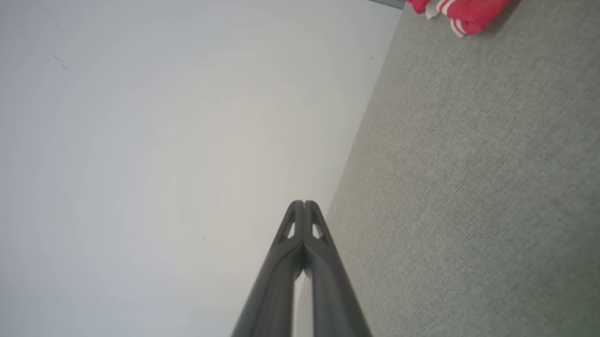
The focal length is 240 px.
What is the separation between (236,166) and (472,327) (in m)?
0.604

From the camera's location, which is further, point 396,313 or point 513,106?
point 396,313

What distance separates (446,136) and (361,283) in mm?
185

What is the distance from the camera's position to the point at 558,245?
102 millimetres

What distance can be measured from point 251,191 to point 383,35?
521 millimetres

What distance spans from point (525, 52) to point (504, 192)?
0.079 metres

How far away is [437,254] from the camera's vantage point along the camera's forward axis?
0.544 ft

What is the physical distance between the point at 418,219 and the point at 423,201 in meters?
0.015

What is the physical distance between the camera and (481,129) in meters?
0.150

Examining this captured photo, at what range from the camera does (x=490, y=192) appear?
13.7 centimetres

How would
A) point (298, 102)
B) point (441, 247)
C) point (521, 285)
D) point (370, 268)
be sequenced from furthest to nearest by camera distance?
point (298, 102)
point (370, 268)
point (441, 247)
point (521, 285)

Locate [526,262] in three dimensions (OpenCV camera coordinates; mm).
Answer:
(115, 47, 113)

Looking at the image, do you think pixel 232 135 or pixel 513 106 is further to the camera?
pixel 232 135

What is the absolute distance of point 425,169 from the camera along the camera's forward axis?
0.196 metres

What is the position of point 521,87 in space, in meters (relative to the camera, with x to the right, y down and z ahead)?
(0.123, -0.045, 0.130)

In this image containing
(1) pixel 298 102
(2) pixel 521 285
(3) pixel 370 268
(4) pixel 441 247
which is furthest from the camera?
(1) pixel 298 102

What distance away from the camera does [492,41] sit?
0.503 ft

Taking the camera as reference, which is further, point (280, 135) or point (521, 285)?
point (280, 135)

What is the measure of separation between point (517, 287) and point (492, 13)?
16.9cm

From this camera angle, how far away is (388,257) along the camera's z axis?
22.3 centimetres

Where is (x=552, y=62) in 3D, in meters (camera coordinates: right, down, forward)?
(0.128, -0.054, 0.116)

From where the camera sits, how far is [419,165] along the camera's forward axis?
20.3cm

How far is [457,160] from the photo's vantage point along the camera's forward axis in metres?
0.164
